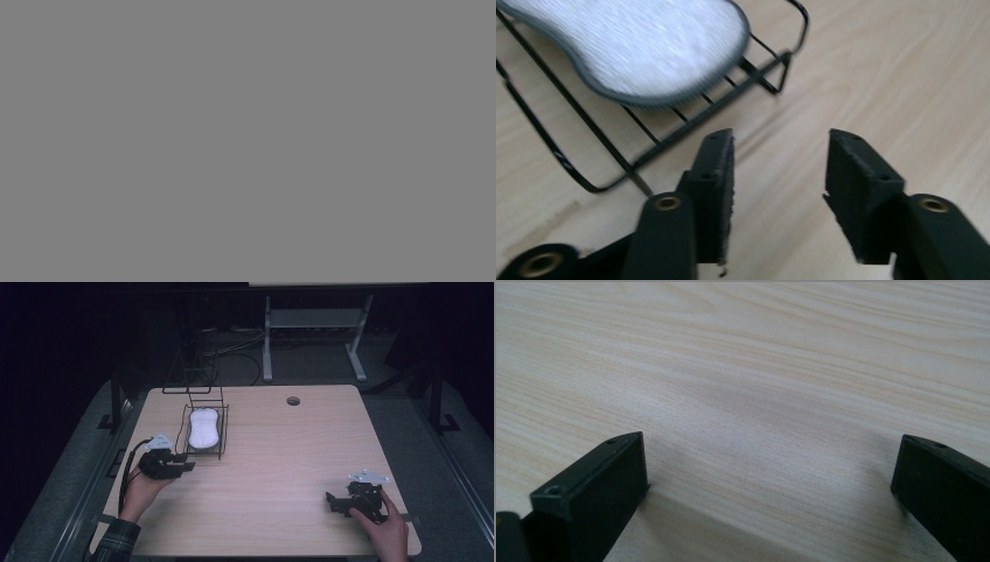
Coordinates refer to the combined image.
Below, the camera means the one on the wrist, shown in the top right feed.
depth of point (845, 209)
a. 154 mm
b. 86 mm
b. 86 mm
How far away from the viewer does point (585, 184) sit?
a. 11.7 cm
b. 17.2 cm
b. 17.2 cm
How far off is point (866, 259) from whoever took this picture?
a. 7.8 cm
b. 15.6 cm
a. 7.8 cm
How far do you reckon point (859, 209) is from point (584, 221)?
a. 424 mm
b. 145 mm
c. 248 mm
b. 145 mm
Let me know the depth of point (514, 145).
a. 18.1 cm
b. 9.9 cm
a. 18.1 cm
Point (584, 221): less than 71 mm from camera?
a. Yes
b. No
b. No
